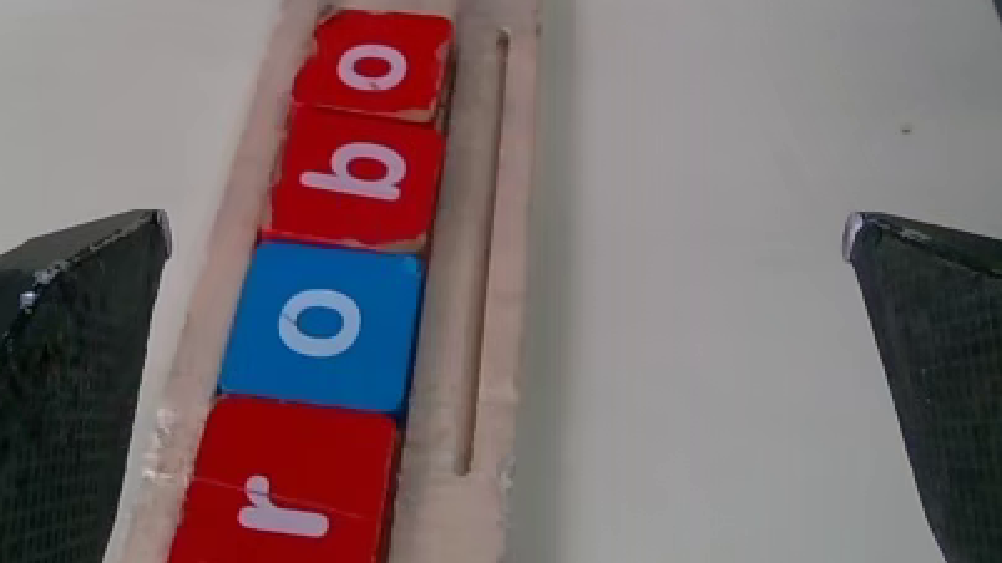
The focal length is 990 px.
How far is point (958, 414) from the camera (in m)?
0.08
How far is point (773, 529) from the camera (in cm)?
15.9
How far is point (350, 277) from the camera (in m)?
0.18
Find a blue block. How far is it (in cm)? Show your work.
Pixel: (325, 325)
Edge pixels: (238, 313), (414, 337)
Size in pixels = √((414 − 238)² + (337 − 313)²) = 178 px
True size ≈ 3.1 cm
Depth = focal length × true size / size in pixels = 990 × 3.1 / 178 = 17.2 cm
